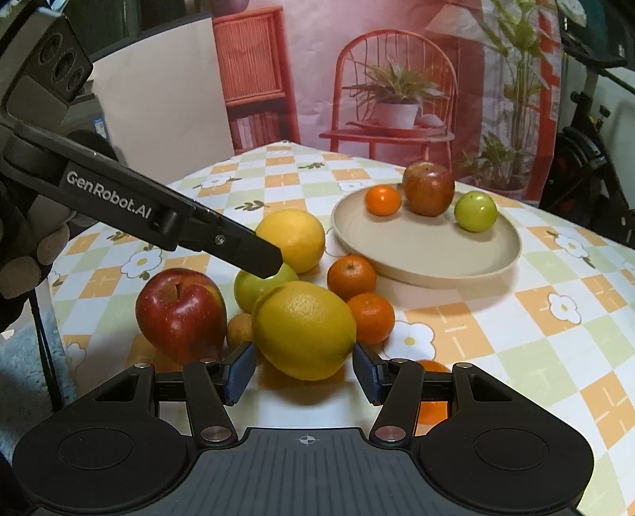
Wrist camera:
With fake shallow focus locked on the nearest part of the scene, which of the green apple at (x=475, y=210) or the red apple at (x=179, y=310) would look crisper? the red apple
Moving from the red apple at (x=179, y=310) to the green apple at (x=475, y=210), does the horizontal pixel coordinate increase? yes
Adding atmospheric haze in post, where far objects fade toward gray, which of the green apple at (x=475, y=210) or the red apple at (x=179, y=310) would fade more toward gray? the green apple
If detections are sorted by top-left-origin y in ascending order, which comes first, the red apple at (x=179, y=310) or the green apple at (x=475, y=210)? the green apple
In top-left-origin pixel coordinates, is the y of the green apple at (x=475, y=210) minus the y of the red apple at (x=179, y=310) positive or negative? negative
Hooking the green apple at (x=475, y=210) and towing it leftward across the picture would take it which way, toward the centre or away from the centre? toward the centre
